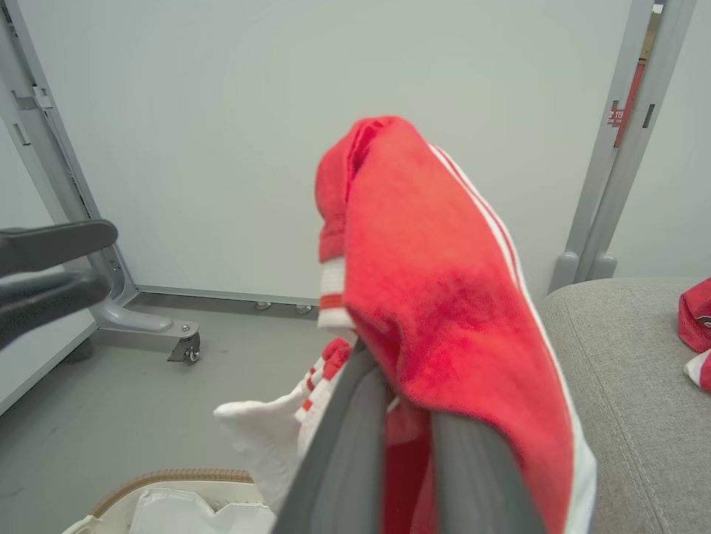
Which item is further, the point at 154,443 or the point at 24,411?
the point at 24,411

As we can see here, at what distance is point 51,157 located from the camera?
2.348ft

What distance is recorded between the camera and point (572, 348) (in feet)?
1.09

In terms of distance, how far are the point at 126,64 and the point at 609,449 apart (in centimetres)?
83.3

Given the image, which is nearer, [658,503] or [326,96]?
[658,503]

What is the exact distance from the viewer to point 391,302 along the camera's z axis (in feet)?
0.24

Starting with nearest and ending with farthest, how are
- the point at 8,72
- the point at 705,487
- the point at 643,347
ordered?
the point at 705,487
the point at 643,347
the point at 8,72

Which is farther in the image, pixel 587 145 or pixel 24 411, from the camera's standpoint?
pixel 24 411

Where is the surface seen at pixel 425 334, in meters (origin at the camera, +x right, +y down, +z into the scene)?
(0.014, 0.014, 0.072)

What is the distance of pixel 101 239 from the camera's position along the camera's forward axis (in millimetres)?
155

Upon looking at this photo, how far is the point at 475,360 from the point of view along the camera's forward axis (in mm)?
70

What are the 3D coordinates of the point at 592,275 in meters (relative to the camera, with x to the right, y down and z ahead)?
(0.453, 0.017, 0.644)

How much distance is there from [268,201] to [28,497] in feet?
1.95

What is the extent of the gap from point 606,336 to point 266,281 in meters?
0.67

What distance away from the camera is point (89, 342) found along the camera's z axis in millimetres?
835

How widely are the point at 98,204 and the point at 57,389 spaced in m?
0.38

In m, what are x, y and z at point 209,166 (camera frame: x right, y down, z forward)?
(-0.268, -0.186, 0.703)

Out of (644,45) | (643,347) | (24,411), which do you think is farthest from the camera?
(24,411)

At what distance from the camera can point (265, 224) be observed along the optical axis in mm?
746

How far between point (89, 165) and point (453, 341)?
89.5 cm

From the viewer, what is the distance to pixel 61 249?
14.6 centimetres

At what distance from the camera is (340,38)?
543 mm

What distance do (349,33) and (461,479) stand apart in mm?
615
